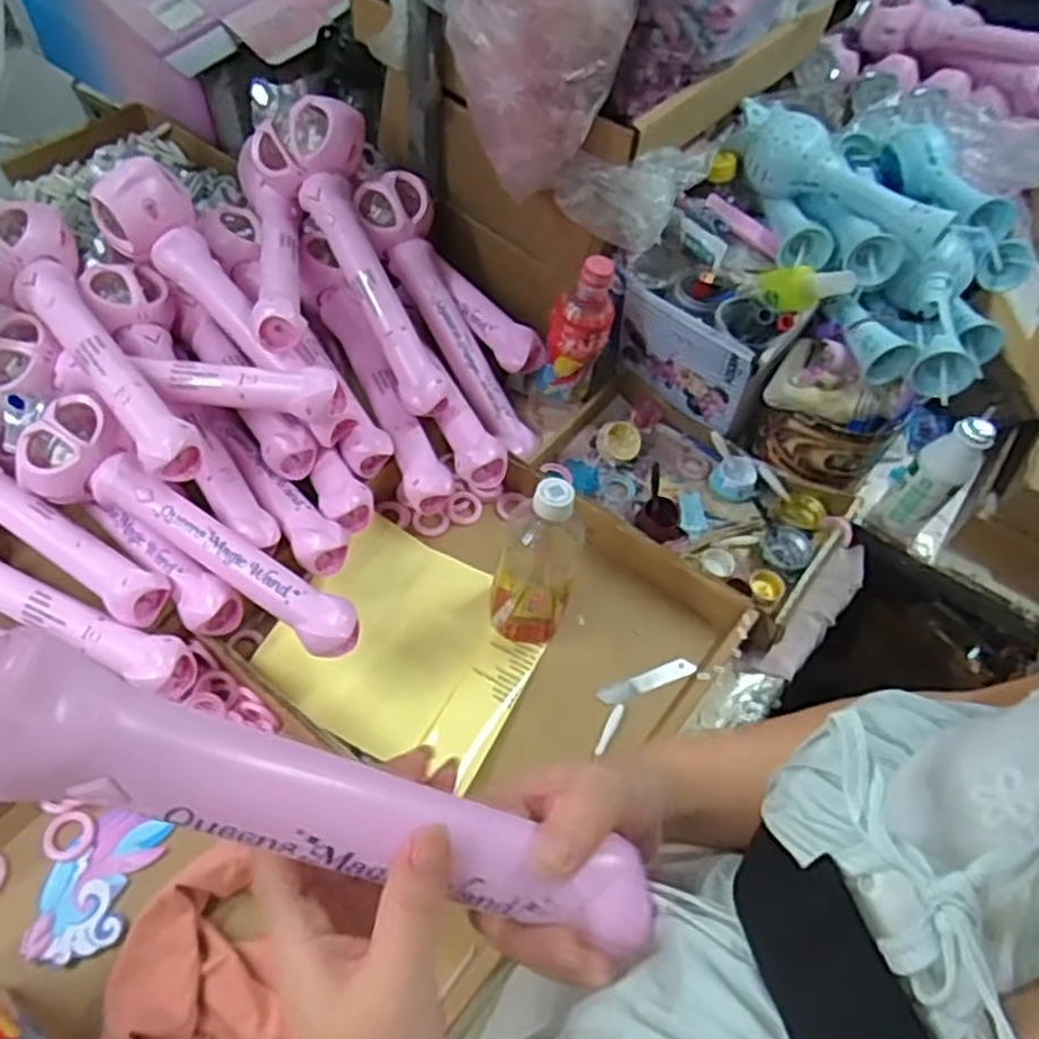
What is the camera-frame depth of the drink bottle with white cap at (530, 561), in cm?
67.2
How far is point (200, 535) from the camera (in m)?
0.625
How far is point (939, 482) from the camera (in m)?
0.770
